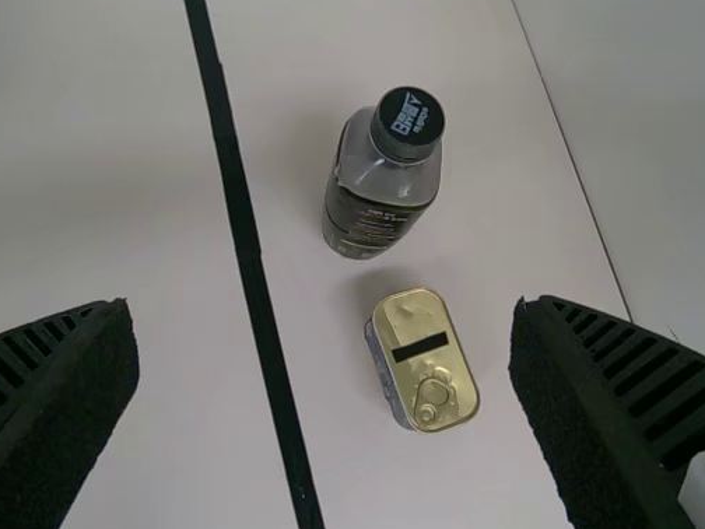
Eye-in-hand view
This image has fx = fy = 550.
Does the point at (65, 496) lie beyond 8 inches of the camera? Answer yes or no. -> No
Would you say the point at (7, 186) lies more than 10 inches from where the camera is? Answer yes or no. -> Yes
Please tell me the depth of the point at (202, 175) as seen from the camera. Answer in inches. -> 17.6
